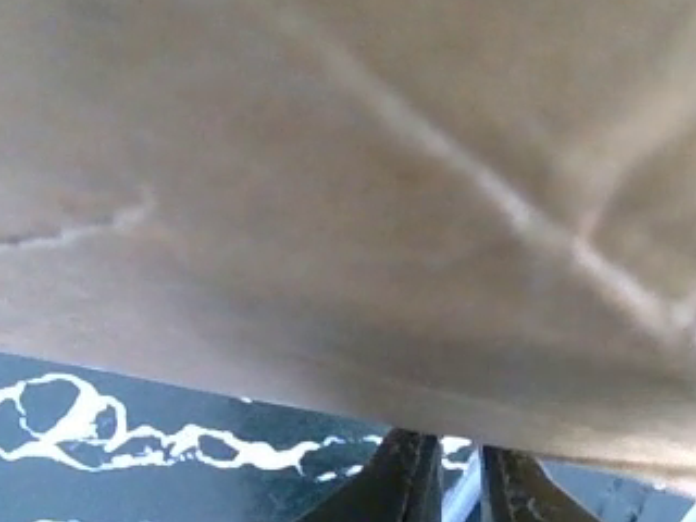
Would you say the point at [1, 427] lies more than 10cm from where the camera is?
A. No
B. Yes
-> B.
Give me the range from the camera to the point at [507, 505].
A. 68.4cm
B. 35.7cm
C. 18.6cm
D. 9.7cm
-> D.
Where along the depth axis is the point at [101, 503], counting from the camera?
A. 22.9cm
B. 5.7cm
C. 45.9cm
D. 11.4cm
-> A.
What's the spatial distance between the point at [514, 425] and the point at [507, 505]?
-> 1.0cm
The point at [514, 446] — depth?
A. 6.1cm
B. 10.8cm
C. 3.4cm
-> B.
